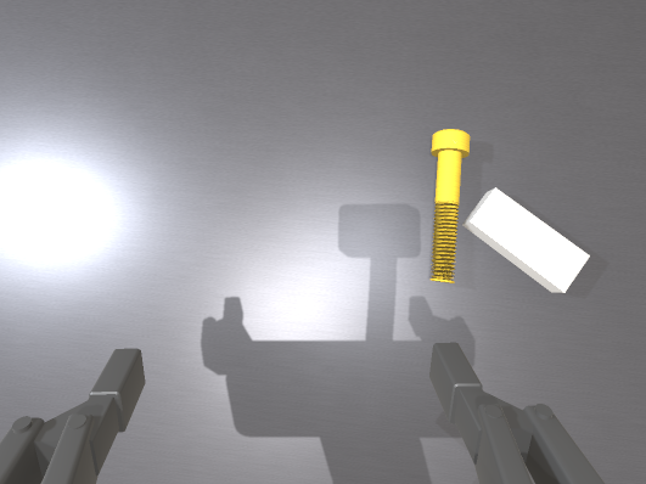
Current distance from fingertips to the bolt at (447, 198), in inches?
6.6 inches
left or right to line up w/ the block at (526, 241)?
right
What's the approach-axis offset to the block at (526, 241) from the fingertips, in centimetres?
11.3 centimetres
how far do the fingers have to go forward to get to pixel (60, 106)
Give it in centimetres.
20.9 centimetres
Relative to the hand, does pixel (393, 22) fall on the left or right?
right
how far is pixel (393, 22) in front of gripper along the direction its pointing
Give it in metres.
0.223 metres
